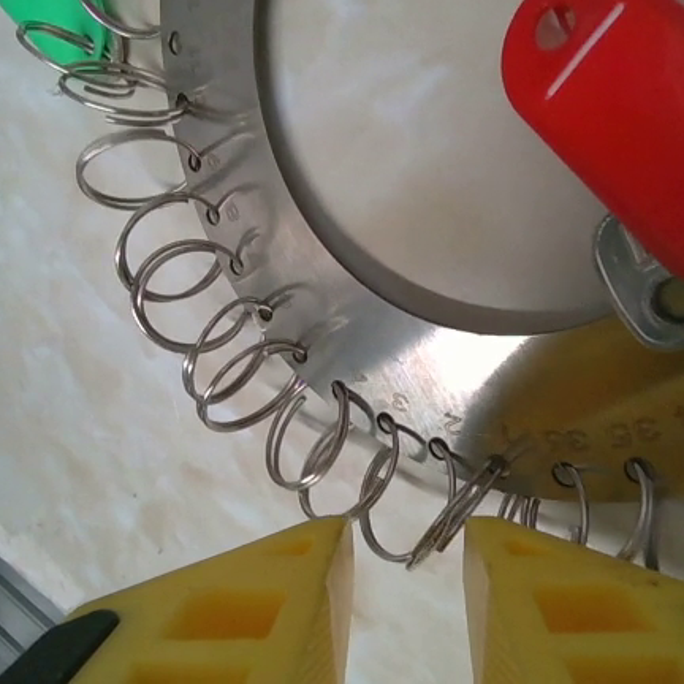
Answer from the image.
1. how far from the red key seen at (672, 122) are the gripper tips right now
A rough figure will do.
7 cm
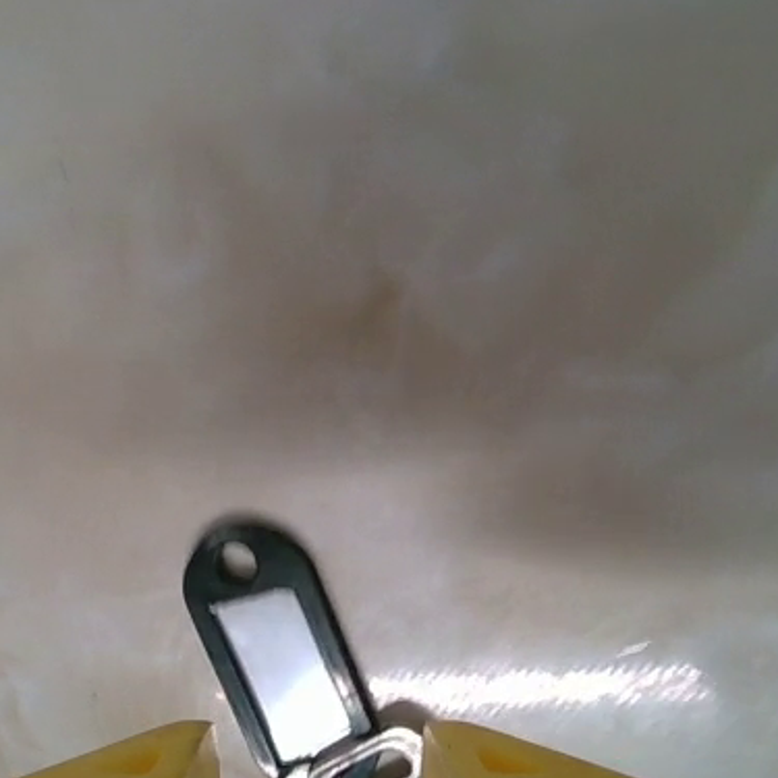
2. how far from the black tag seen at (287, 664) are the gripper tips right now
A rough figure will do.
4 cm
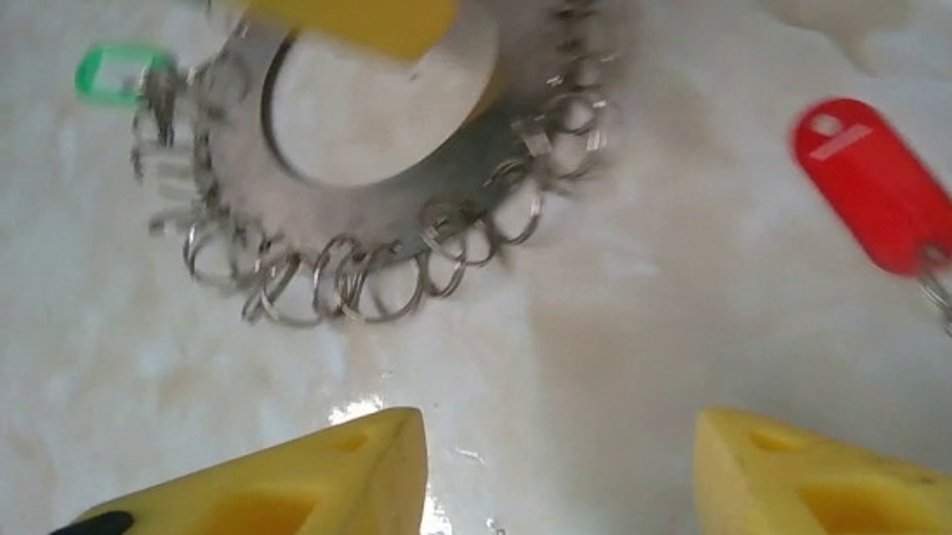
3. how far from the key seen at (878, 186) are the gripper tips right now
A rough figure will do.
10 cm
